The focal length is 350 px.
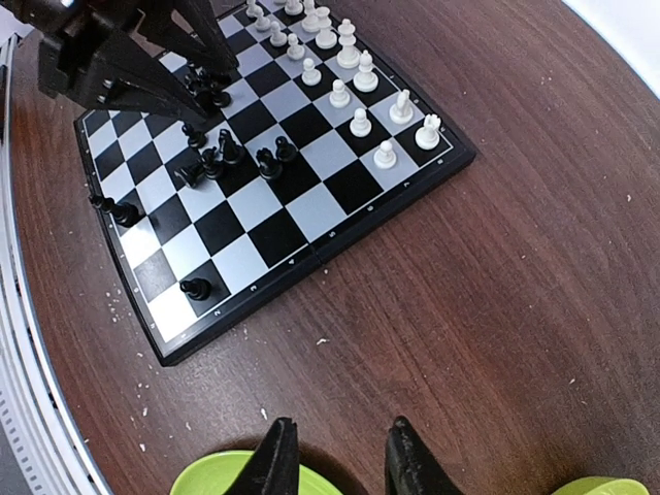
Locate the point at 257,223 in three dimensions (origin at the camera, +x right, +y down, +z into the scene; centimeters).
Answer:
(-5.5, -1.5, 24.3)

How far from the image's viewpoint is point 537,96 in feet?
0.883

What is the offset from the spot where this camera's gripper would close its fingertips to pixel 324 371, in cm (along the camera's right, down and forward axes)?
(-0.9, 3.3, 14.0)

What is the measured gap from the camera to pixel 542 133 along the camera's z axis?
0.854 feet

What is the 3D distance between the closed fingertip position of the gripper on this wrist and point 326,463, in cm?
16.0

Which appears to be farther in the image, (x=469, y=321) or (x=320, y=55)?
(x=320, y=55)

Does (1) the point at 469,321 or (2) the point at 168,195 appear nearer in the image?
(1) the point at 469,321

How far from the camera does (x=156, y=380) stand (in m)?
0.238

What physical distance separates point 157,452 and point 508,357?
283mm

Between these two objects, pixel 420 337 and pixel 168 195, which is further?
pixel 168 195

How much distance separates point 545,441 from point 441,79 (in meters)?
0.312

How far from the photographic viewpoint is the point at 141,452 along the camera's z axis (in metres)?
0.225

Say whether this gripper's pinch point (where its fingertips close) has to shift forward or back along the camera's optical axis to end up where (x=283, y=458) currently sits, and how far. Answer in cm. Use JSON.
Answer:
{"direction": "back", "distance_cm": 1.9}

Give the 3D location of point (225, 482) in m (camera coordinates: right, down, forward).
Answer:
(-0.082, 0.177, 0.212)

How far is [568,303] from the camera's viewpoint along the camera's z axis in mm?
227

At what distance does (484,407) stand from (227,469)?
0.624ft

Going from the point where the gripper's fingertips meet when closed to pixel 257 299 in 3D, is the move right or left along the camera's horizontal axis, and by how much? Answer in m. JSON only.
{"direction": "left", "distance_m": 0.054}

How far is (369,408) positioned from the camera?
0.224 metres

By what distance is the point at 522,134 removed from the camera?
10.28 inches

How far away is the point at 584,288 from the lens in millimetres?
228

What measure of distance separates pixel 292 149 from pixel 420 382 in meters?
0.190

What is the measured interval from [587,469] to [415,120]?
12.60 inches

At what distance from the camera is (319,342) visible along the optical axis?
0.237 meters

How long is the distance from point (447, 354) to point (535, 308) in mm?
77

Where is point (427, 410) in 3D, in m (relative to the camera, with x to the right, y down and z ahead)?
(0.064, 0.116, 0.220)
